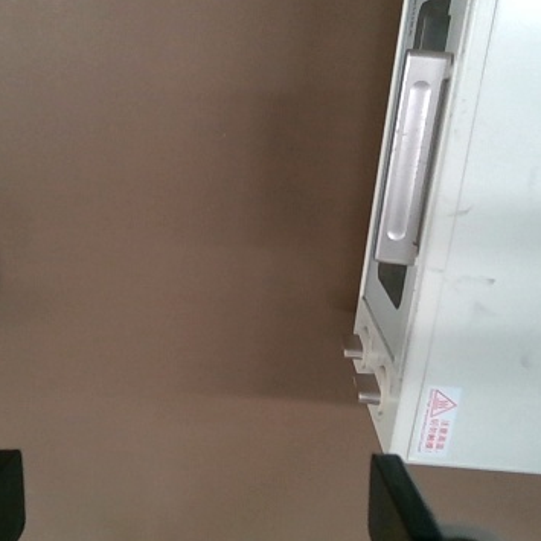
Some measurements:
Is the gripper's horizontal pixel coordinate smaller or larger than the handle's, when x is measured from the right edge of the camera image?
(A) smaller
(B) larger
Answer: (B)
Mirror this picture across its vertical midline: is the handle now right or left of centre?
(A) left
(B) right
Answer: (A)
